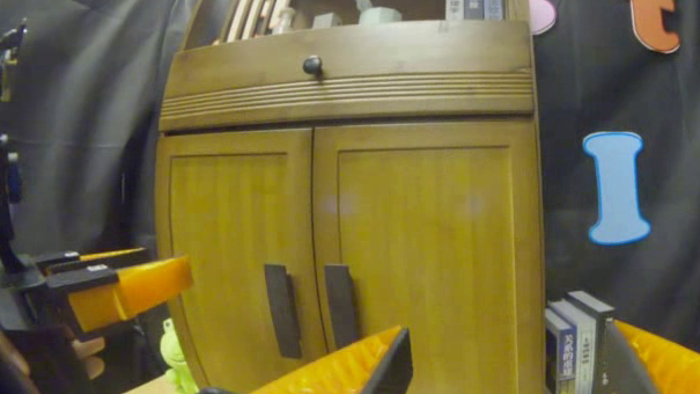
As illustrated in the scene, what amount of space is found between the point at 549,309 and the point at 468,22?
585 mm

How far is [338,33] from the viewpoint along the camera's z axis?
1.565ft

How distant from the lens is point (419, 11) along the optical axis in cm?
84.4

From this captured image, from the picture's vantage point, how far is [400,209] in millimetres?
446

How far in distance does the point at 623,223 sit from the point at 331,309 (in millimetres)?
709

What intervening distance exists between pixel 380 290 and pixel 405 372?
0.317 m

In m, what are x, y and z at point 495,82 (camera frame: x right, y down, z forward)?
(0.172, -0.161, 0.411)

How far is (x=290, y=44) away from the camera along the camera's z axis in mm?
496

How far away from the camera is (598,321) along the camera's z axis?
1.619ft

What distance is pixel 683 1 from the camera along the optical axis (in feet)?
1.975

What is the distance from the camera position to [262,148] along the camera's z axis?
0.494 metres

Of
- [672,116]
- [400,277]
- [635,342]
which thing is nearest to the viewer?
[635,342]

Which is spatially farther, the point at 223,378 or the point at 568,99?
the point at 568,99

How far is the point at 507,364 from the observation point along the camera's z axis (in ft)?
1.374

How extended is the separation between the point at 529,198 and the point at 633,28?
77.0 cm

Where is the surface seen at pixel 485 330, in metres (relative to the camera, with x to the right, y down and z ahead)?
(0.158, 0.197, 0.424)

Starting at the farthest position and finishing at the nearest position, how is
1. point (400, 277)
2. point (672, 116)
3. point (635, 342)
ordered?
point (672, 116) > point (400, 277) > point (635, 342)

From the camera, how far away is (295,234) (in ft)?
1.571

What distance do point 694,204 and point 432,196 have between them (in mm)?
739

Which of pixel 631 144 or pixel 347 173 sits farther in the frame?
pixel 631 144

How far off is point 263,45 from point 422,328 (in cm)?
49.5

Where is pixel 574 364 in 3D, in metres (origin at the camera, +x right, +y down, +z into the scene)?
(0.362, 0.355, 0.513)
